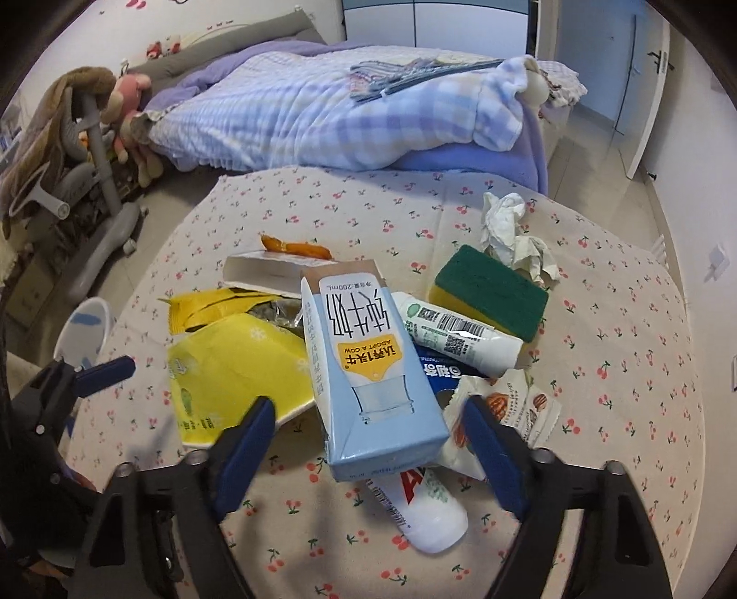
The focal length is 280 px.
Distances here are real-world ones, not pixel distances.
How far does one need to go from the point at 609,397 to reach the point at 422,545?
0.20m

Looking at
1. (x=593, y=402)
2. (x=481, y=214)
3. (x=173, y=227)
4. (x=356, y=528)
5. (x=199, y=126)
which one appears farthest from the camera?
(x=173, y=227)

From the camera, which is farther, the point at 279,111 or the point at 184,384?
the point at 279,111

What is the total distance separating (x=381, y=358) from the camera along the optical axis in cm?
12.4

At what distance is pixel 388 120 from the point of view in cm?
25.5

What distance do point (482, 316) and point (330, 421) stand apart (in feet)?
0.45

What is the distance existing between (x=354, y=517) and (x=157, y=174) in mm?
1790

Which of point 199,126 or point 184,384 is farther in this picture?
point 199,126

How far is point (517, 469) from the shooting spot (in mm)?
65

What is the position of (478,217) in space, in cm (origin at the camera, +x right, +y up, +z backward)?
(11.9, 11.7, -28.2)

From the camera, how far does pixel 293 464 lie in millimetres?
173

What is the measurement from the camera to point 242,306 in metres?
0.17

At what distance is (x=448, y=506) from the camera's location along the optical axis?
12.8 centimetres

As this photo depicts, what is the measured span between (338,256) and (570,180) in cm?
127.5

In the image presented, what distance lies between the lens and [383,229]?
0.28 m

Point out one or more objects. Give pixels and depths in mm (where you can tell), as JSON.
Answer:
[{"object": "bed", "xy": [323, 120], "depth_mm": 324}, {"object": "white bottle", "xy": [424, 512], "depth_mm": 126}, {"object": "green-and-yellow sponge", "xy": [491, 290], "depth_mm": 199}, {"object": "orange scrap", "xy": [295, 247]}, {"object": "nut wrapper", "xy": [511, 406], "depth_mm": 150}, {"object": "white box", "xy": [267, 272], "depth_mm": 197}]

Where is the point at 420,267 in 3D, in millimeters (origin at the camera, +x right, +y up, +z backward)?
(45, 51, -251)

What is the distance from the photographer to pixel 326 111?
0.33 meters
